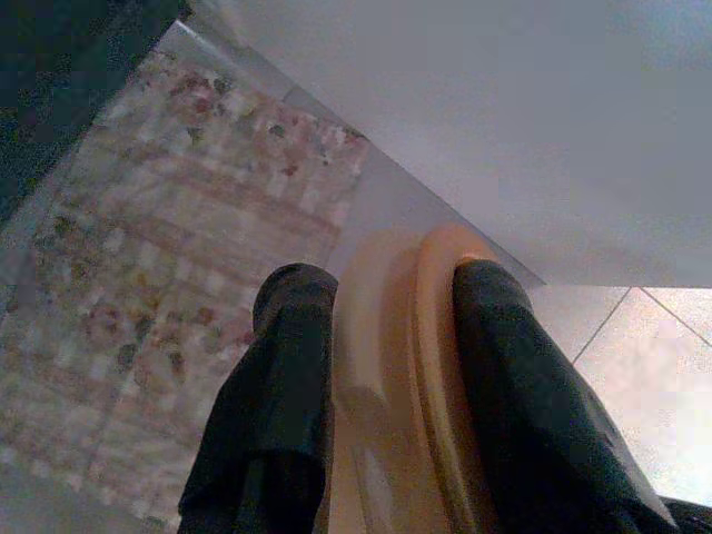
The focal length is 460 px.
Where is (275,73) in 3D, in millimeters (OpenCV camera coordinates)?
(-123, -278, 655)

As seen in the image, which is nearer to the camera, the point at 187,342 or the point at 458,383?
the point at 458,383

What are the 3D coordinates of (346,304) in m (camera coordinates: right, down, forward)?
(-0.002, 0.007, 0.075)

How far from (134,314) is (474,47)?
1.846 ft

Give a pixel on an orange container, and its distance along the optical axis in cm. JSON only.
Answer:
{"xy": [389, 366], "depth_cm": 6.7}

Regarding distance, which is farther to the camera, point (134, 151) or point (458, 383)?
point (134, 151)

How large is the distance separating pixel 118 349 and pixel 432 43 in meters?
0.57

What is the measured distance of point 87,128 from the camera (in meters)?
0.64

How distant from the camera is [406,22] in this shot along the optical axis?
35.0 centimetres

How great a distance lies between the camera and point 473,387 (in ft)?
0.21

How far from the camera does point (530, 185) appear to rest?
1.448 feet

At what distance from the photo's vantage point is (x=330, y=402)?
62 millimetres

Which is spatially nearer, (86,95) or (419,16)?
(419,16)

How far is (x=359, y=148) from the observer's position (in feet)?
2.17

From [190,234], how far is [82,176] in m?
0.17

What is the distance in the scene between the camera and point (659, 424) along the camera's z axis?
0.68 metres

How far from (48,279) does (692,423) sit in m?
0.97

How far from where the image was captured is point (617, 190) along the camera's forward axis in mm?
355
